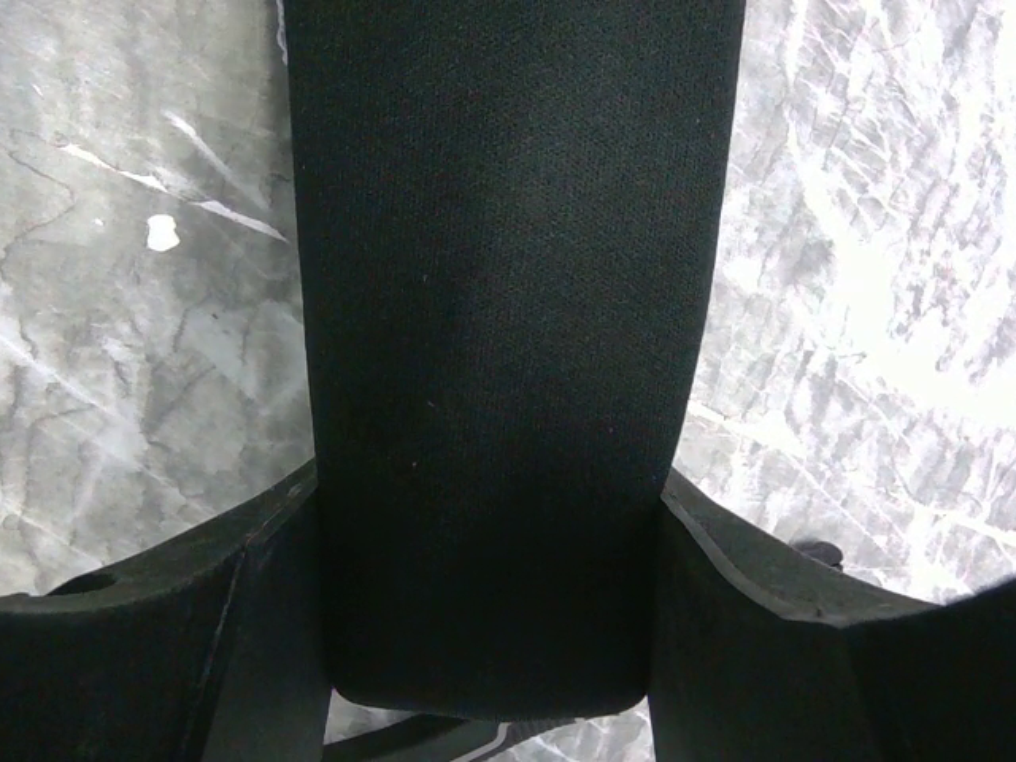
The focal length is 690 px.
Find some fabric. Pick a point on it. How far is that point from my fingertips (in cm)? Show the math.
Where the fingertips would meet: at (493, 464), depth ≈ 14.9 cm
Fabric: at (515, 123), depth ≈ 9.7 cm
Ahead = object depth - fingertip depth = 9.7 - 14.9 = -5.2 cm
Right of the fingertips ≈ 0.5 cm
Down from the fingertips ≈ -5.5 cm
Total distance = √(ahead² + right² + down²) = √((-5.2)² + 0.5² + (-5.5)²) = 7.6 cm
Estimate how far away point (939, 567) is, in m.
0.237
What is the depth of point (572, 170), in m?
0.100
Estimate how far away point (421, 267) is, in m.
0.102
